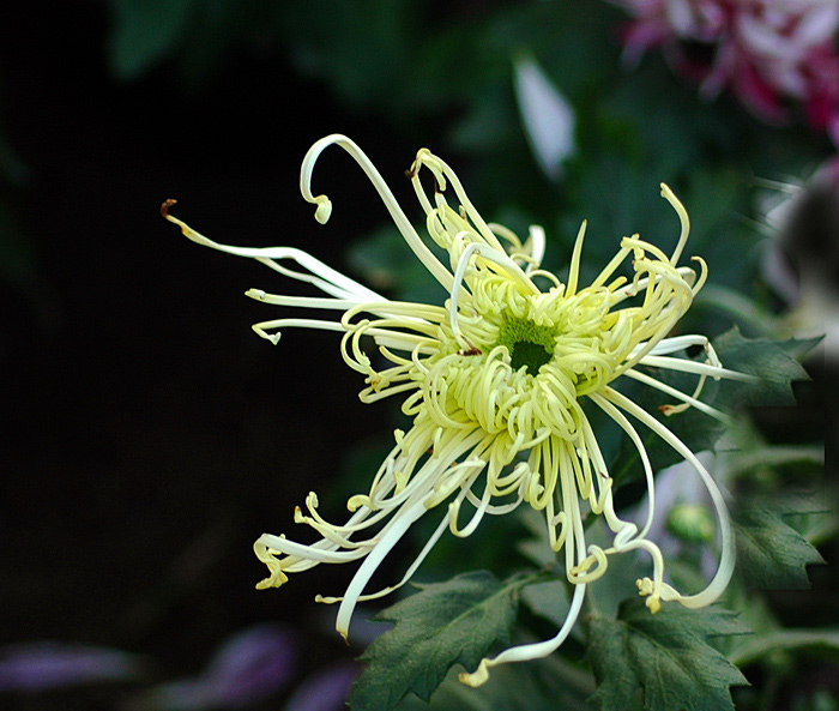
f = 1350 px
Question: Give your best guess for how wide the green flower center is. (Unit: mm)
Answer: Roughly 14 mm.

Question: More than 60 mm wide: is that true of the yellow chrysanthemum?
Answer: yep

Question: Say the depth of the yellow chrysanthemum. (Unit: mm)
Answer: Its depth is about 300 mm.

